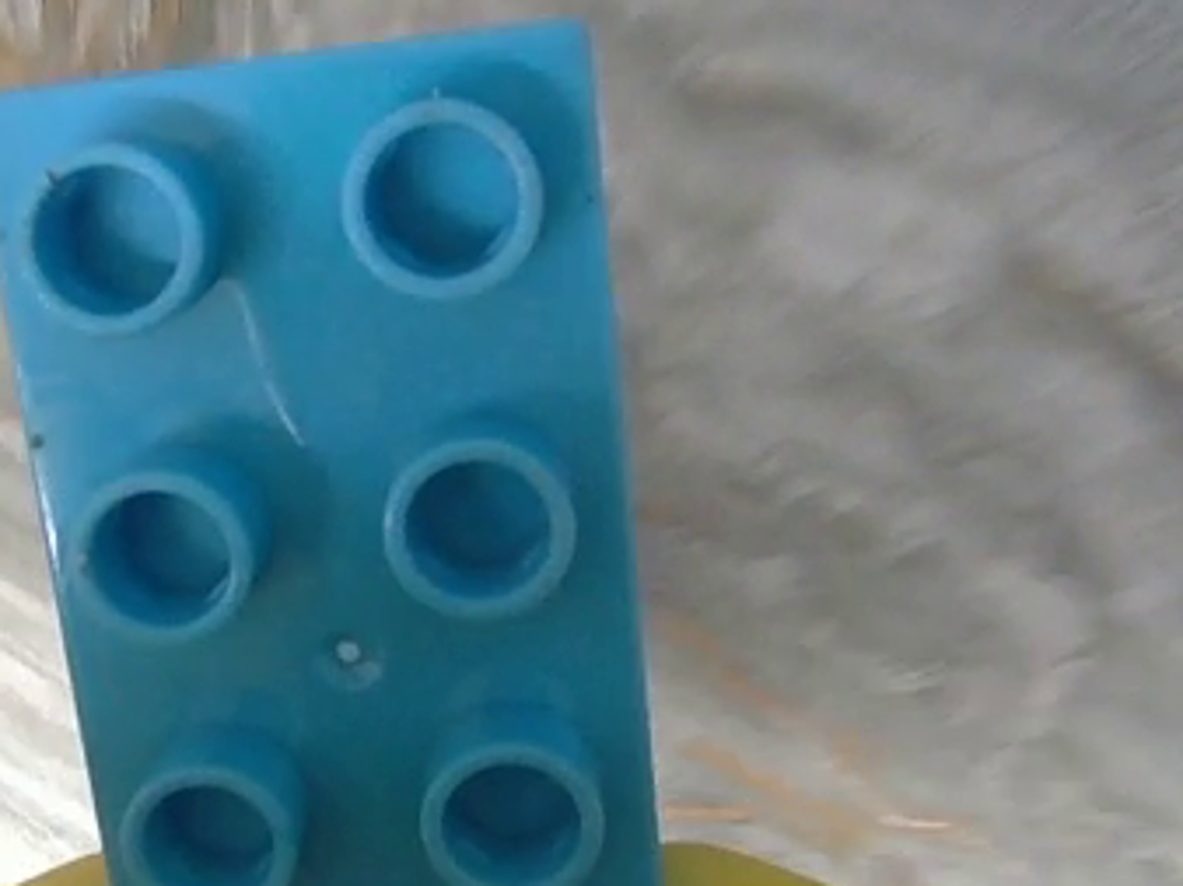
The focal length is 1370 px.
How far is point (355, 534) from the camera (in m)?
0.07
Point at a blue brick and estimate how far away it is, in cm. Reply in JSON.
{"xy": [309, 281], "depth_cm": 6.9}
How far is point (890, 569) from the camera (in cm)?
14.6
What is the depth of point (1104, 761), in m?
0.14
